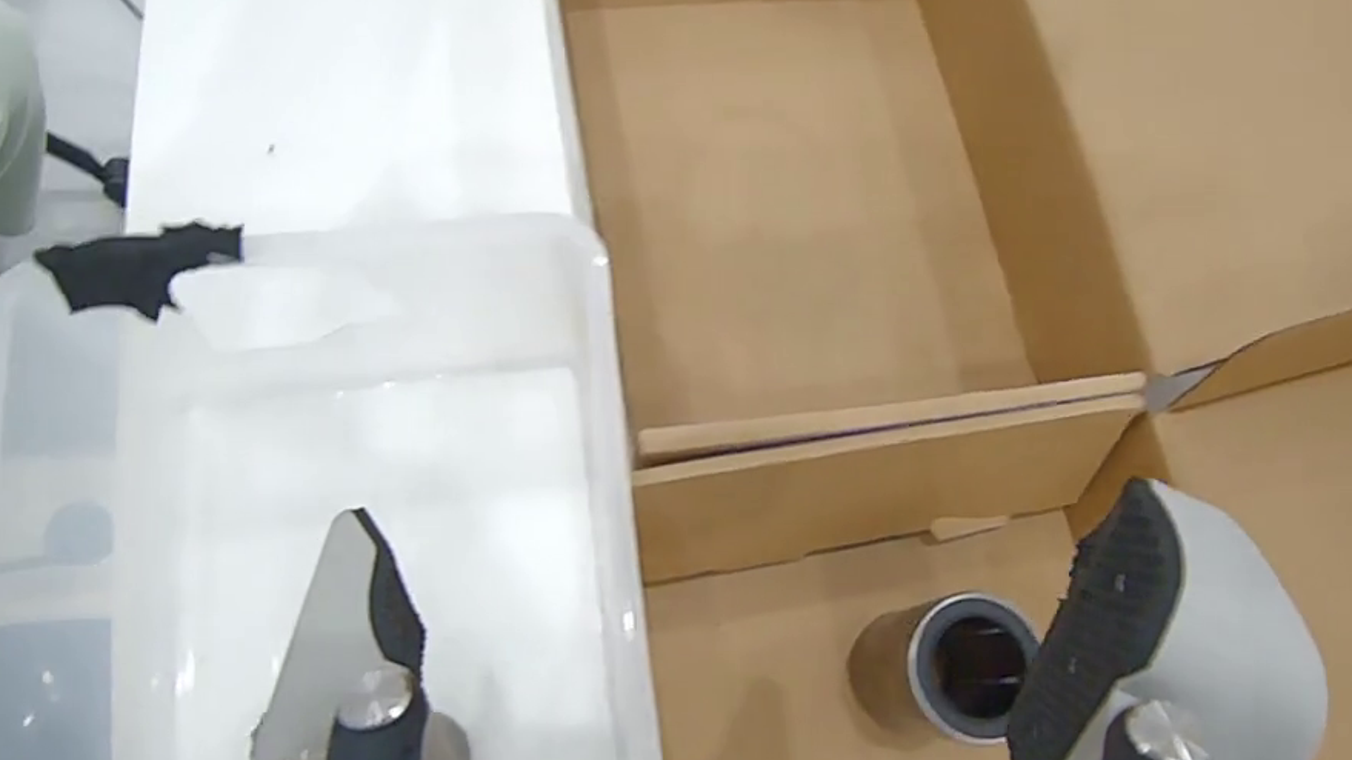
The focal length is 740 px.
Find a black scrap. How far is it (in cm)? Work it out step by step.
Position in the image: (136, 265)
Edges: (59, 290), (238, 260)
Size in pixels = √((238 - 59)² + (290 - 260)²) = 181 px
Real size ≈ 6.0 cm
Distance from the camera = focal length × real size / size in pixels = 740 × 6.0 / 181 = 24.5 cm
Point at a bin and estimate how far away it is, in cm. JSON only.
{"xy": [282, 443], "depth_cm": 31.3}
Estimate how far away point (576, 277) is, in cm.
26.3
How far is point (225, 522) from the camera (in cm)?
30.2
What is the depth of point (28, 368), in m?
0.225
